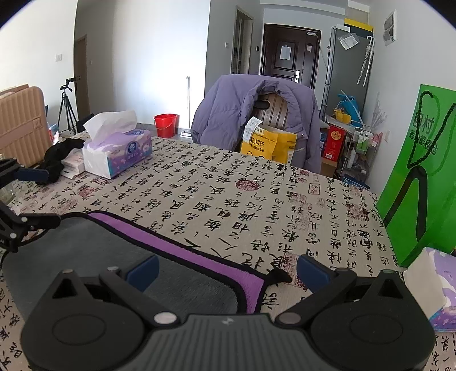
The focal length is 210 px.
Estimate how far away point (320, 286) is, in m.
0.091
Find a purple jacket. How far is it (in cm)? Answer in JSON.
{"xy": [224, 111], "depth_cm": 83.2}
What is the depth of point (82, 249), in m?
0.216
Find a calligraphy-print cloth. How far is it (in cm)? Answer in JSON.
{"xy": [255, 213], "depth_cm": 31.6}
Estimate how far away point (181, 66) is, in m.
2.283
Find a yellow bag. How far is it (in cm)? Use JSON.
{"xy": [270, 143], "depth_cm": 60.6}
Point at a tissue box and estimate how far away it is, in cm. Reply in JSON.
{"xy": [122, 149], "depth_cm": 37.1}
